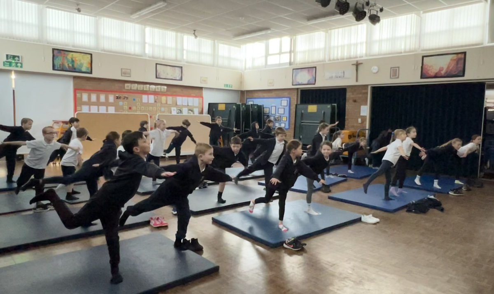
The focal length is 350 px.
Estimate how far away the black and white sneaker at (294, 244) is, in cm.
444.1
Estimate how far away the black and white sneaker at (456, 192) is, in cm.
792.8
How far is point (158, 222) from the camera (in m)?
5.180
